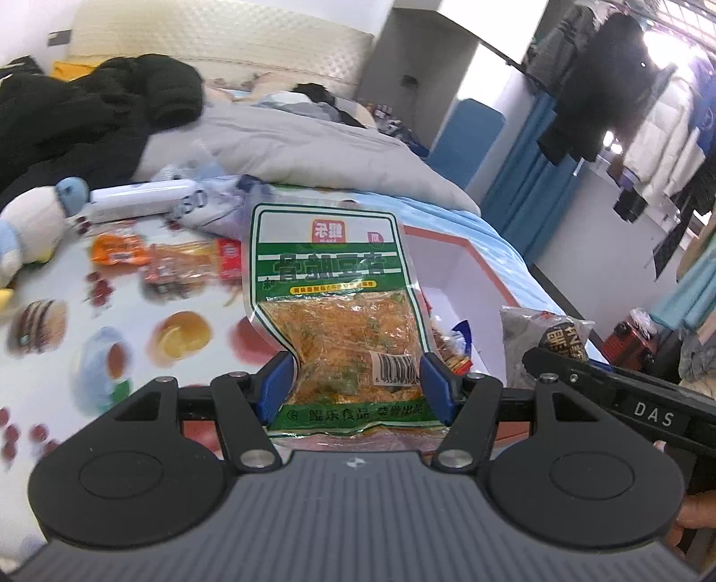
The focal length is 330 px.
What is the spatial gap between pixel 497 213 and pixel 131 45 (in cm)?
272.0

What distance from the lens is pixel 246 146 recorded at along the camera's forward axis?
28.18 inches

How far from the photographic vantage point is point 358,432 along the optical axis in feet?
0.45

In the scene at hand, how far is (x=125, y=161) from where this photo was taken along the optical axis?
20.97 inches

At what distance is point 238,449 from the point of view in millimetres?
62

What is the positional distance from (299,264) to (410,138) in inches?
81.86

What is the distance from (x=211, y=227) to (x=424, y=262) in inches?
14.80

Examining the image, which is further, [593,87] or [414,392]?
[593,87]

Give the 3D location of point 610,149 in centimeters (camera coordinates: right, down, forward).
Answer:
(146.3, -77.2, 142.5)

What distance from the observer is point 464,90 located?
1.71m

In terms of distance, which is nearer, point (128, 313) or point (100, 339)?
point (100, 339)

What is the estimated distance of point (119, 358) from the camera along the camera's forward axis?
0.31m

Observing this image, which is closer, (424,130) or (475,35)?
(475,35)

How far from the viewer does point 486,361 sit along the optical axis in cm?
49.8

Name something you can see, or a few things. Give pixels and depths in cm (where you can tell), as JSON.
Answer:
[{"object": "white tube", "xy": [143, 202], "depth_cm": 48.9}, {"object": "orange packet", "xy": [119, 249], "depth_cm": 40.1}, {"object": "plush toy", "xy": [31, 233]}, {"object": "printed cloth", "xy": [58, 323]}, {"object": "green packet", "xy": [331, 287], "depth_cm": 17.2}]

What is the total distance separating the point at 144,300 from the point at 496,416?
1.479 feet

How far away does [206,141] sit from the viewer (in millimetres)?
655

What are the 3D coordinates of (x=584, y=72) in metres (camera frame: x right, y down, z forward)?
(0.941, -0.874, 0.945)
